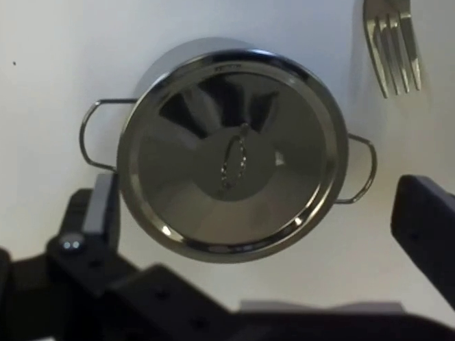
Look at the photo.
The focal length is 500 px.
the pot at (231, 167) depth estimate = 22.1 cm
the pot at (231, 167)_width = 10.0 cm
